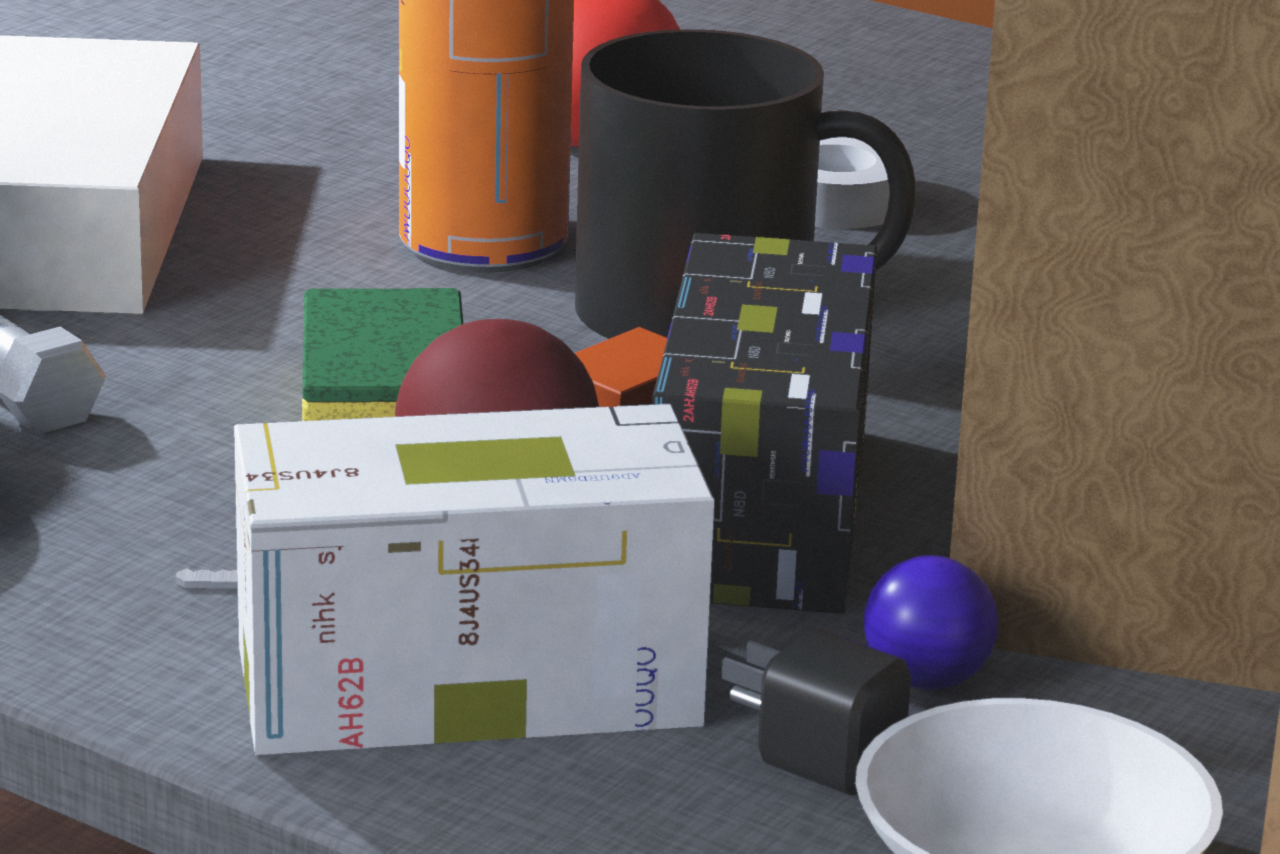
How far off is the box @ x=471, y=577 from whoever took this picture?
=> around 93.0 cm
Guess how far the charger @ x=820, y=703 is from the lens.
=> around 92.1 cm
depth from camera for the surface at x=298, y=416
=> around 114.9 cm
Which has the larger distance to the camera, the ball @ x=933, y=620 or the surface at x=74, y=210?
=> the surface at x=74, y=210
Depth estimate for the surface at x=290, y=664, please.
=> around 93.1 cm
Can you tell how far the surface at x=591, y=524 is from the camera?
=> around 92.9 cm
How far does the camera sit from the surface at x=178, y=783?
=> around 93.1 cm
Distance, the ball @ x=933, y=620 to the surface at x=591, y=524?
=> around 11.0 cm
